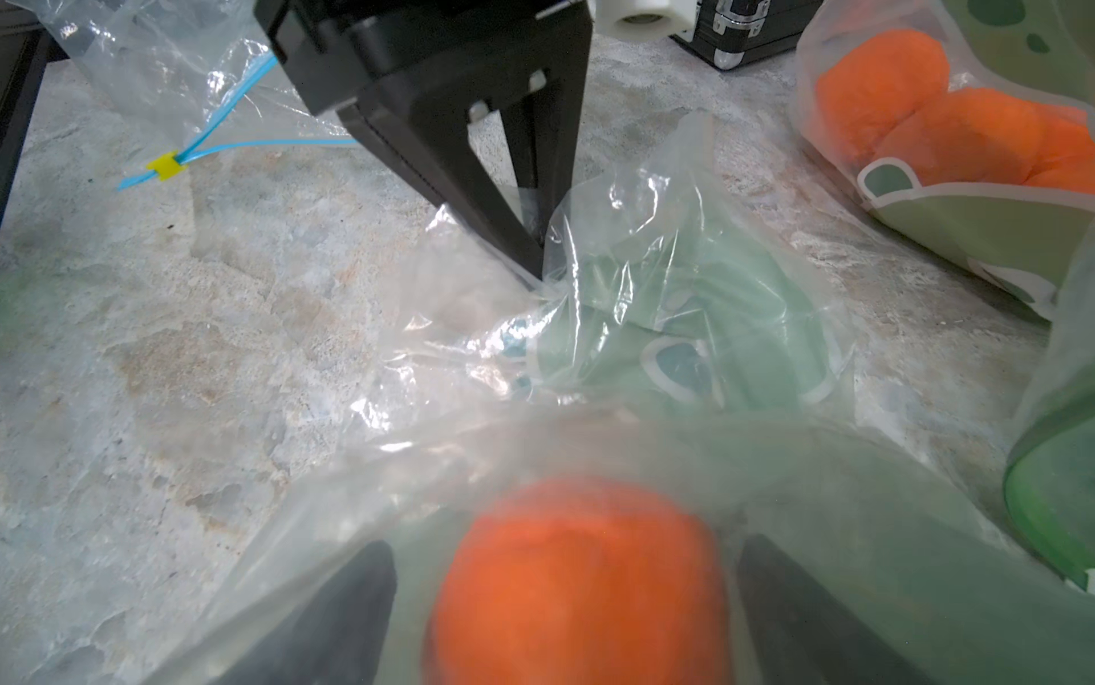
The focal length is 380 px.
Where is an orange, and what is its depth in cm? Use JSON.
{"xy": [891, 75], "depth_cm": 21.5}
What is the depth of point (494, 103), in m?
0.106
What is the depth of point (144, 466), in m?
0.150
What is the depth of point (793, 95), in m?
0.307
